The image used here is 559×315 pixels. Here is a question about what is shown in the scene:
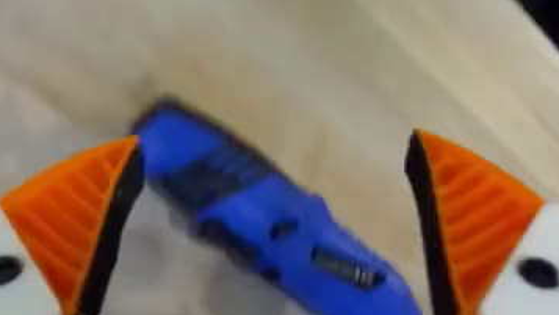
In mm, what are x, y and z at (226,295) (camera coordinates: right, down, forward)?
(-29, 74, 312)

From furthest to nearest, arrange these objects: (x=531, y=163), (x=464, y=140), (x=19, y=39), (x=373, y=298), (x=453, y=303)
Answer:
(x=531, y=163)
(x=464, y=140)
(x=373, y=298)
(x=19, y=39)
(x=453, y=303)

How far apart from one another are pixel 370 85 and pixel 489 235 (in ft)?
0.866

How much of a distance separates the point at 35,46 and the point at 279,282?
167 millimetres

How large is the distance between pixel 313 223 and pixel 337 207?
75 mm

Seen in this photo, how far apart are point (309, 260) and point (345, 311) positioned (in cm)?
3.5

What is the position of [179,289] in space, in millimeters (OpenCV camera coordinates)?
(-52, 67, 297)

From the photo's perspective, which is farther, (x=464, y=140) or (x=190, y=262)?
(x=464, y=140)

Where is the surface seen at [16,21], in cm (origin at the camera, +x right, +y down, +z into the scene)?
(-12.3, -6.4, 25.9)

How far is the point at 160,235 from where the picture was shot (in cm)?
29.4

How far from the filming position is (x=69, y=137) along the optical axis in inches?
10.64

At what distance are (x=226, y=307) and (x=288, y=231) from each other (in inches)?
2.40

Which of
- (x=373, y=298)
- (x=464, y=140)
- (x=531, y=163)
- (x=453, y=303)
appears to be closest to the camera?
(x=453, y=303)

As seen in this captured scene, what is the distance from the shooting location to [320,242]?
0.955 feet

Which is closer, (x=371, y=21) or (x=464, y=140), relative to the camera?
(x=371, y=21)

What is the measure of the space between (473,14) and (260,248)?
0.303 m

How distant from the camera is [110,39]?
0.286m

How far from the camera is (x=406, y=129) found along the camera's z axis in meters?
0.411

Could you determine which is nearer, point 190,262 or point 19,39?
point 19,39

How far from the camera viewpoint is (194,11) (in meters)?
0.317

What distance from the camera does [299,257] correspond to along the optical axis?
288 millimetres

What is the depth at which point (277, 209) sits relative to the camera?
28.4cm

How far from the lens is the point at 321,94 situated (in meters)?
0.368
